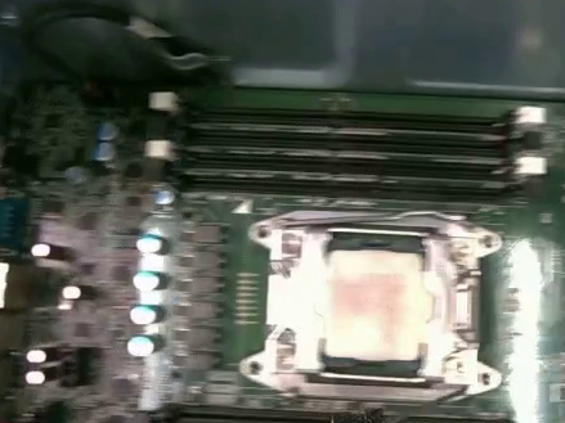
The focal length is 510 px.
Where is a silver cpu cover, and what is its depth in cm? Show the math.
Location: (372, 302)
Edges: (267, 304), (474, 307)
Span in pixels = sqrt((474 - 267)**2 + (307 - 304)**2) = 207 px
Actual span ~ 8.4 cm
Depth = focal length * actual span / span in pixels = 510 * 8.4 / 207 = 20.7 cm
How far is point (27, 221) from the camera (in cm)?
21.5
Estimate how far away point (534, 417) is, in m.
0.205
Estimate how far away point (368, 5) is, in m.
0.160
